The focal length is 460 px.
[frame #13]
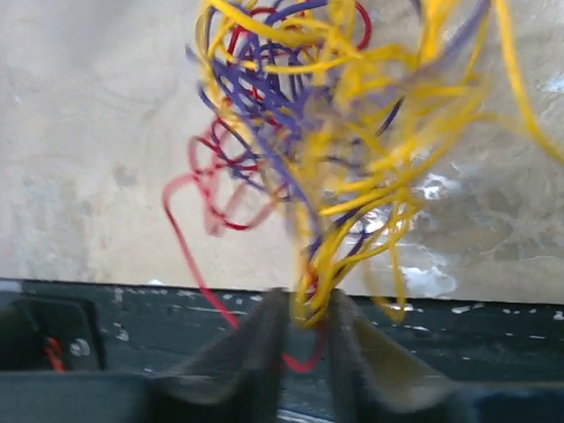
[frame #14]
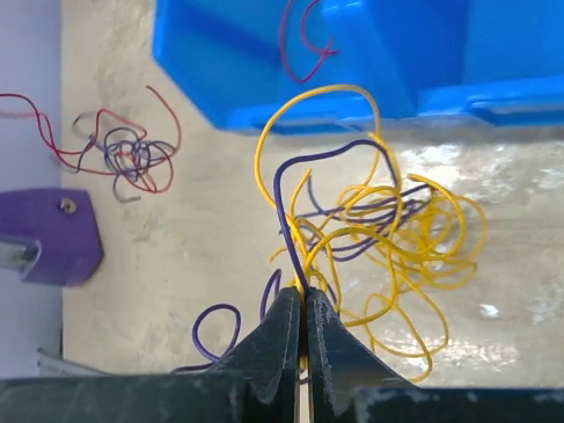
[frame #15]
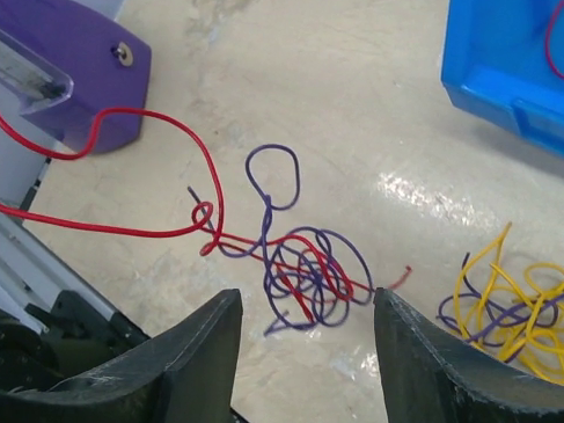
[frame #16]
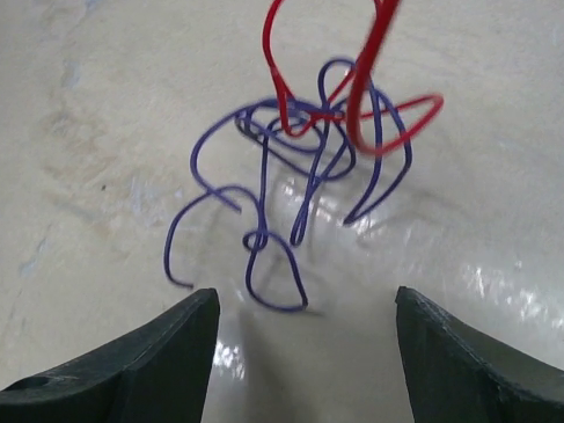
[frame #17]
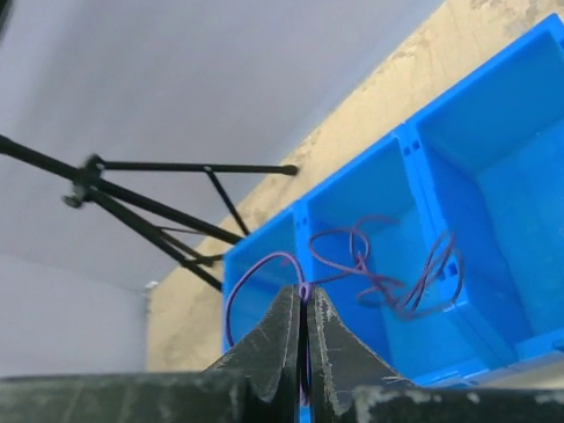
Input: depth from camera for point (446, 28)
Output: 24.6 in
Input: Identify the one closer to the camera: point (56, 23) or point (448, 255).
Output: Point (448, 255)
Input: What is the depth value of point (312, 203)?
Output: 20.7 in
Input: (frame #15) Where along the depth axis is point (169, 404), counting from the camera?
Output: 2.9 in
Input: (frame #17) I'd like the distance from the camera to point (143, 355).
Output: 40.1 in
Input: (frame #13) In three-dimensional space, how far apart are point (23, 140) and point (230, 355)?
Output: 13.6 in
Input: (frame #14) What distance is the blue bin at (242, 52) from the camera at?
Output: 13.7 in
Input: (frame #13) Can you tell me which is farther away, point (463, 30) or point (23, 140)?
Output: Point (23, 140)
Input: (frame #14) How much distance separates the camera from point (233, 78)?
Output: 13.5 in
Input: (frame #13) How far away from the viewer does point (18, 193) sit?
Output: 15.5 in
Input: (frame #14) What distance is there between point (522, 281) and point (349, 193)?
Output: 5.1 in
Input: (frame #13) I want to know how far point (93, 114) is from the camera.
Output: 11.7 in
